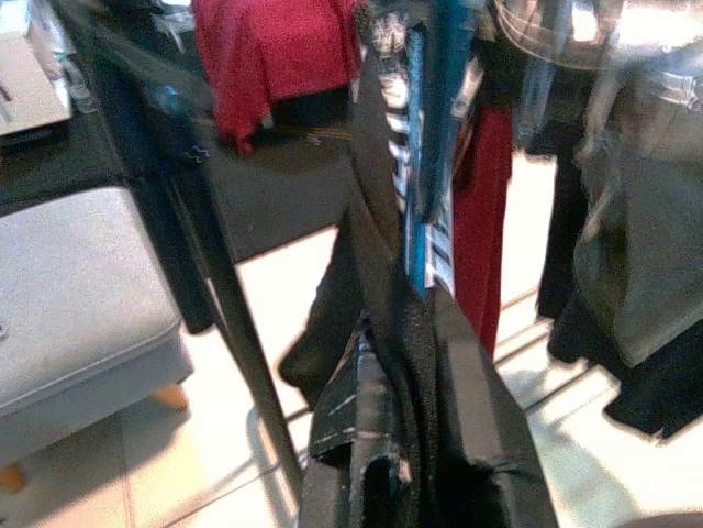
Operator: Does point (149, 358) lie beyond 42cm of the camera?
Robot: Yep.
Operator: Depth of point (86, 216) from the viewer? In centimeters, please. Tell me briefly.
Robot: Point (86, 216) appears at a camera distance of 90.2cm.
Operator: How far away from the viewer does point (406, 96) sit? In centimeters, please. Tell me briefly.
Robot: The depth of point (406, 96) is 11.8cm.
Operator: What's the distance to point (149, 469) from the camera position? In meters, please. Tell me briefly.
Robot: Point (149, 469) has a depth from the camera of 0.868m.
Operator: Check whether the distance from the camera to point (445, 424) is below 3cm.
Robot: Nope.
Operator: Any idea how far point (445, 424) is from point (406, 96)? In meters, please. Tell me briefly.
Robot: Point (445, 424) and point (406, 96) sit about 0.086m from each other.
